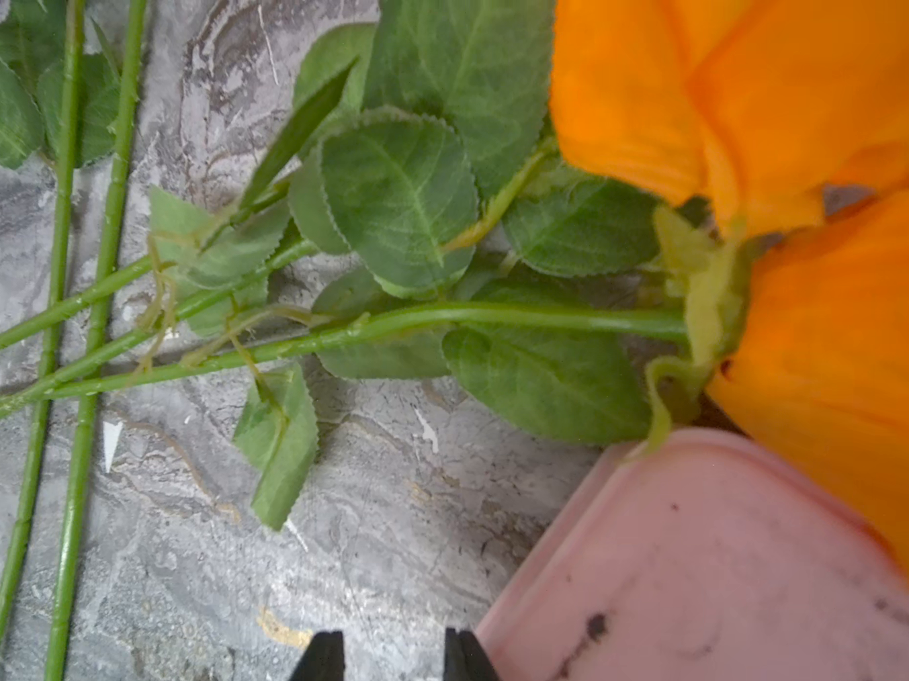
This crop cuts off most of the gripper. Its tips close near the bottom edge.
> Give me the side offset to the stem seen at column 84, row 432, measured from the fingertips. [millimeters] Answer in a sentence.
The left-right offset of the stem seen at column 84, row 432 with respect to the end effector is 121 mm to the left.
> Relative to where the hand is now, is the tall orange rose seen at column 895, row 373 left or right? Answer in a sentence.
The lateral correction needed for the tall orange rose seen at column 895, row 373 is to the right.
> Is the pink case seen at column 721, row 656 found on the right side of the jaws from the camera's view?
yes
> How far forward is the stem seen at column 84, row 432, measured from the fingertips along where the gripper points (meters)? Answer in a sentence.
The forward distance from the fingertips along the gripper's pointing direction to the stem seen at column 84, row 432 is 0.085 m.
